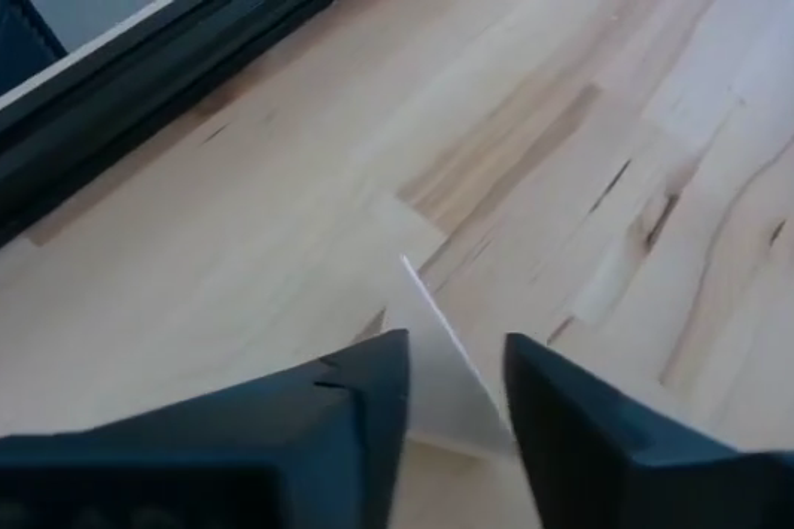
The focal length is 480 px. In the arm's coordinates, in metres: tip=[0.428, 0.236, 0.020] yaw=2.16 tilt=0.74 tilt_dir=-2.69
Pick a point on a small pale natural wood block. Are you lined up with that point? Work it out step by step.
Small pale natural wood block: pixel (440, 371)
Going straight down, the gripper lands at: (433, 377)
Gap right in the image ~ 0.002 m
Gap up in the image ~ 0.002 m
Image right, in the arm's axes = (cos(yaw), sin(yaw)) = (cos(2.16), sin(2.16)) = (-0.556, 0.831)
Image up, in the arm's axes = (-sin(yaw), cos(yaw)) = (-0.831, -0.556)
Move = gap right * image right + gap up * image up = 0.002 * (-0.556, 0.831) + 0.002 * (-0.831, -0.556) = (-0.003, 0.001) m
New position = tip + move = (0.428, 0.236) + (-0.003, 0.001) = (0.425, 0.237) m
Distance to move = sqrt((-0.003)**2 + 0.001**2) = 0.003 m
Lined up (within 0.02 m)? 0.003 < 0.02, so yes
